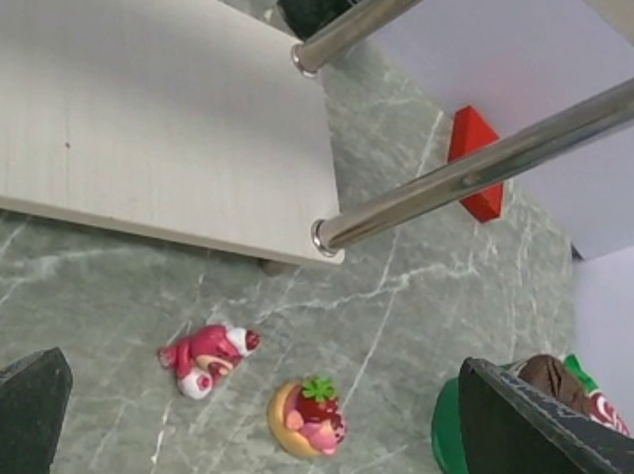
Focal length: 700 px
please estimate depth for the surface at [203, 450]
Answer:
475mm
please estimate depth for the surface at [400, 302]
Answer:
698mm
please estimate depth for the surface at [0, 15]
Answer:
399mm
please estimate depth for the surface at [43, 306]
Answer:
427mm
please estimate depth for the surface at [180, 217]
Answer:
445mm
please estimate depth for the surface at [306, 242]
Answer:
525mm
